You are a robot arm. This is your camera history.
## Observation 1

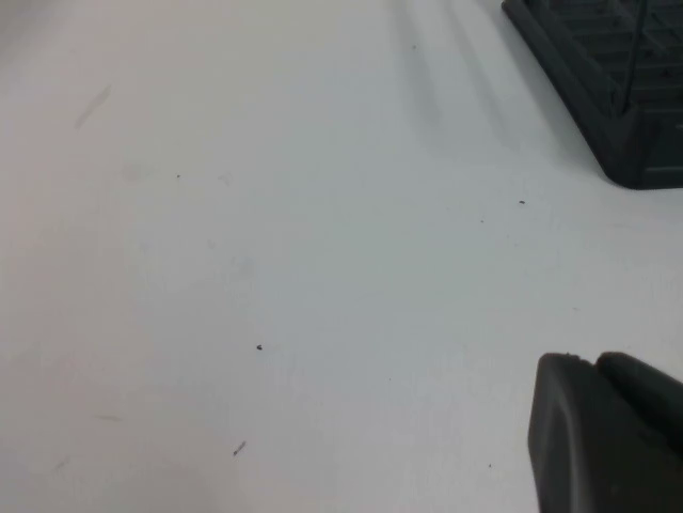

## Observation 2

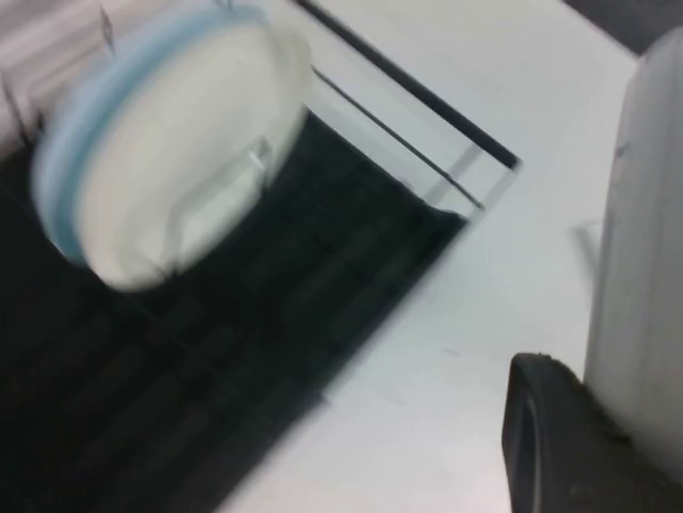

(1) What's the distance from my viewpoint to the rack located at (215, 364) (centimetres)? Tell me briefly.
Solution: The depth is 40.0 centimetres.
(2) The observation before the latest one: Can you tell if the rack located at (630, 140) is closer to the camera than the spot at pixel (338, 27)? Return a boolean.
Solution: True
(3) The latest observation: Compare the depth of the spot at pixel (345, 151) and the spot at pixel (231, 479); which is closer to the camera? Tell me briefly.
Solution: The spot at pixel (231, 479) is closest.
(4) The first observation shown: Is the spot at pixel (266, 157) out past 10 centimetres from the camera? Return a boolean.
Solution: True
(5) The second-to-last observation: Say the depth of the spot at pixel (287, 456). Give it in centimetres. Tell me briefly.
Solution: About 21.3 centimetres from the camera.
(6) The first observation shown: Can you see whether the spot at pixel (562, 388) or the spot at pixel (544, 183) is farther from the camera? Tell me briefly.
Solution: The more distant is the spot at pixel (544, 183).
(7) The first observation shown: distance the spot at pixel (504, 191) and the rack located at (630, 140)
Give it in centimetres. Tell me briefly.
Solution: It's about 5.8 centimetres.
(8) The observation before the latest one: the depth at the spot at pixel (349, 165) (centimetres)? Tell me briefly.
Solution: About 34.2 centimetres from the camera.
